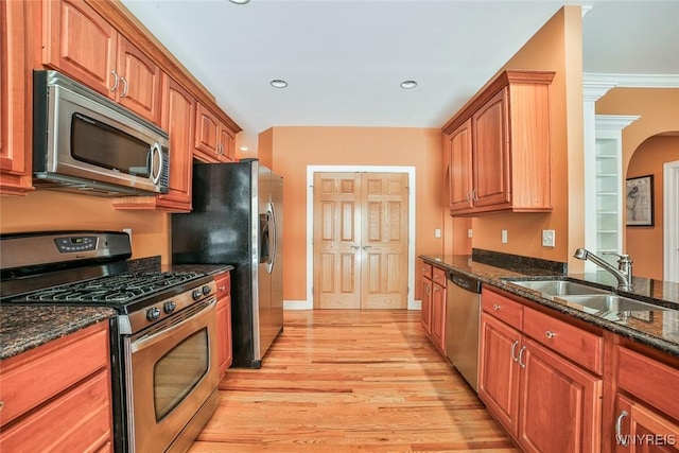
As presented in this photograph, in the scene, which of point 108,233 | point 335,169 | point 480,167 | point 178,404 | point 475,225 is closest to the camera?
point 178,404

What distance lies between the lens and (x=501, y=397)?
5.65 ft

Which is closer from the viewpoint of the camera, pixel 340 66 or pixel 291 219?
pixel 340 66

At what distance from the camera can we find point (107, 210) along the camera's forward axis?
194cm

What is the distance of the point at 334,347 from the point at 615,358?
2395 mm

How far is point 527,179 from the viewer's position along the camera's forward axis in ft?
6.94

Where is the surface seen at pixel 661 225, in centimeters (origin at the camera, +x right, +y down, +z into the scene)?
(384, -1, 356)

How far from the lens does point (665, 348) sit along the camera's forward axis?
2.75ft

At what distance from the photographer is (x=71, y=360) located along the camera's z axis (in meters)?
0.99

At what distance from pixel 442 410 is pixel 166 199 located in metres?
2.39

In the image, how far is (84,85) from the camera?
1393mm

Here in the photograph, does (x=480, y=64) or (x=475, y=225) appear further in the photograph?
(x=475, y=225)

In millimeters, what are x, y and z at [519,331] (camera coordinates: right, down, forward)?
(941, 549, 1563)

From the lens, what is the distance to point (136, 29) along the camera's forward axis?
168 cm

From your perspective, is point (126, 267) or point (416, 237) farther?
point (416, 237)

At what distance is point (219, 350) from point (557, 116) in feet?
9.71

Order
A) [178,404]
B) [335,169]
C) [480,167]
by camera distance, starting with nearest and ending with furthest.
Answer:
[178,404] → [480,167] → [335,169]

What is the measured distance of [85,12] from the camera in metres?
1.39

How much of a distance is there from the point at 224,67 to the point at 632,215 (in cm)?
512

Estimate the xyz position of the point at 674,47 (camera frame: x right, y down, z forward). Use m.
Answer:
(2.79, -1.49, 2.49)

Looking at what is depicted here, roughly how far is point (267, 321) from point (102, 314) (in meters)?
1.83

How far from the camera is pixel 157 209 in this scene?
2.17m

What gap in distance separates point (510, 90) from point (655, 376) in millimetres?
1887
